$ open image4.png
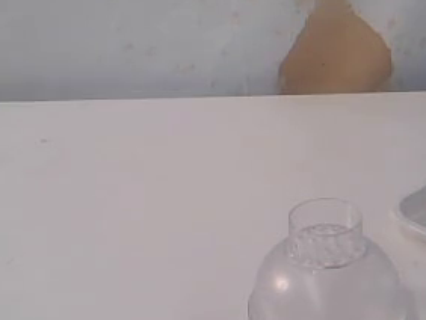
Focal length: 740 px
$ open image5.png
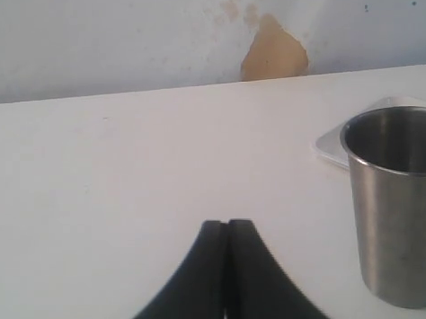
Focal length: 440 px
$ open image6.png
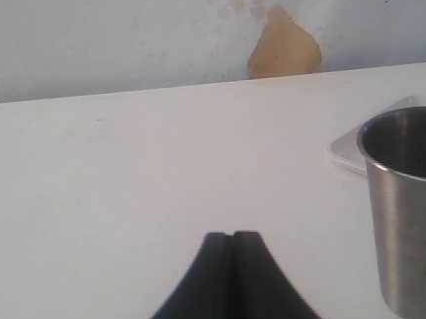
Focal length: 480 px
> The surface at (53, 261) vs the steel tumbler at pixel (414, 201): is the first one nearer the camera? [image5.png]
No
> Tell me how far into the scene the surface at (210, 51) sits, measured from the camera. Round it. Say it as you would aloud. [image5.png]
Thirty inches
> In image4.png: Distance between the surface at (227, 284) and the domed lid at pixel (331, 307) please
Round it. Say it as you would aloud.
Four inches
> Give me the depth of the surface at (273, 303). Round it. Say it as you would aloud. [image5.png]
Three inches
